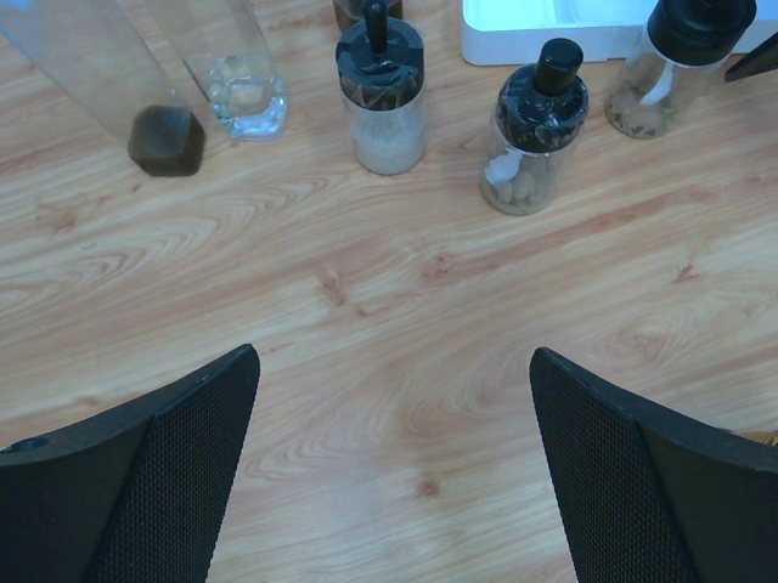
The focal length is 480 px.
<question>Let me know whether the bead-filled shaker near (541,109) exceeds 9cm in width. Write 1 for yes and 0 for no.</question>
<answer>0</answer>
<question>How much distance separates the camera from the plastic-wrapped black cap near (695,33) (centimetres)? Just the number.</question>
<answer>31.6</answer>
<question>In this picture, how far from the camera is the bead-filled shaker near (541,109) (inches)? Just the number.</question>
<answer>11.7</answer>
